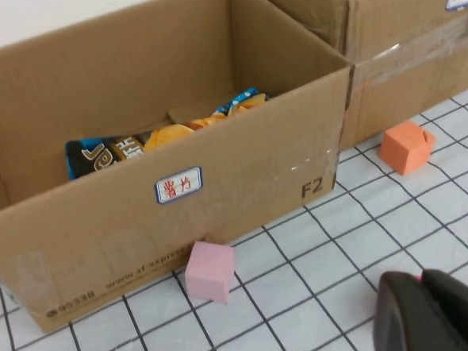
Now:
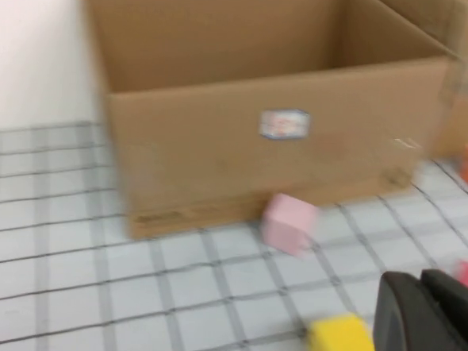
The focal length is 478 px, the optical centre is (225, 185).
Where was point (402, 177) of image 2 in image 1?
[324, 183]
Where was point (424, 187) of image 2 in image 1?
[348, 182]
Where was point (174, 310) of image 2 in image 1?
out of view
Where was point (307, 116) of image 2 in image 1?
[197, 169]
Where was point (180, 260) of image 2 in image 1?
[106, 342]
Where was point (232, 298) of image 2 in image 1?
out of view
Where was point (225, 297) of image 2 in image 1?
out of view
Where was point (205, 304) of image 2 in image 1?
out of view
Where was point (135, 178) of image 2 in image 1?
[26, 283]
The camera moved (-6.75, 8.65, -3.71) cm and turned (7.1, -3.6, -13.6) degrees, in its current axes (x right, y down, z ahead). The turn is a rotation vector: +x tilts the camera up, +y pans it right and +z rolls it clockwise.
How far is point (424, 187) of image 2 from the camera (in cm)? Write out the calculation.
In image 1: (348, 182)
Lens distortion: small
Without the rotation = (348, 182) rotated by (-7.1, 3.6, 13.6) degrees = (372, 275)
Shift in y = 275 − 187 = 88 px
Pixels from centre = 275 − 185 = 90 px
Depth = (focal length × move down − pixels from centre × move ahead) ÷ shift = (478 × 8.65 − 90 × (-3.71)) ÷ 88 = (4134.7 − (-333.9)) ÷ 88 = 4468.6 ÷ 88 = 50.8 cm
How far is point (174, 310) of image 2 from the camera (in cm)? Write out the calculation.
In image 1: out of view, so can't triangulate
Depth ≈ 38.3 cm
